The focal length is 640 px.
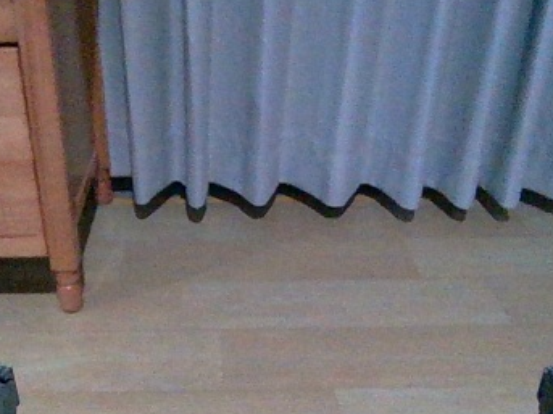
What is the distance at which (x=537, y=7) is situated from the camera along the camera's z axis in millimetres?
1053

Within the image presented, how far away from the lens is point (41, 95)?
2.569ft

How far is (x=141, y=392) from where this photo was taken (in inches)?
32.74

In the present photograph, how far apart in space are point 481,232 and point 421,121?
28.9cm

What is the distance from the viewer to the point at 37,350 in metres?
0.893

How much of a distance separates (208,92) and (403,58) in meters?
0.330

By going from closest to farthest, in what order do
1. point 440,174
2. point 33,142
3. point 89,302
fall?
point 33,142, point 89,302, point 440,174

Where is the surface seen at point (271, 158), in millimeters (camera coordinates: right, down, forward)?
(-11, -85, 1161)

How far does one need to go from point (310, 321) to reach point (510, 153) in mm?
476

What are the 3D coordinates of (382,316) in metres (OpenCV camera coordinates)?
(0.166, 0.173, 1.019)

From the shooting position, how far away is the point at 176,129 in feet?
3.750

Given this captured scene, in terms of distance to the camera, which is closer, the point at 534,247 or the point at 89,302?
the point at 89,302

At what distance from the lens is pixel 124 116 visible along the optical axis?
1.149m

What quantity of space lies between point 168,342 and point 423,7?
2.181 ft

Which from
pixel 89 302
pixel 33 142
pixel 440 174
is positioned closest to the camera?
pixel 33 142

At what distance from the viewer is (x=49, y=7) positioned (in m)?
0.755

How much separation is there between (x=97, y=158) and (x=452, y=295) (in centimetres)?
66.0

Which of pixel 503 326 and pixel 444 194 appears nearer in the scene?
pixel 503 326

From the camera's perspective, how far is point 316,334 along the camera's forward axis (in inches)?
38.00

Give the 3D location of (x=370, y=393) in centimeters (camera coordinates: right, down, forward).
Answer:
(12.4, 25.1, 85.9)

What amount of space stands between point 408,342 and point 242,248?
14.26 inches

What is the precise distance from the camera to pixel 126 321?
96.7 centimetres
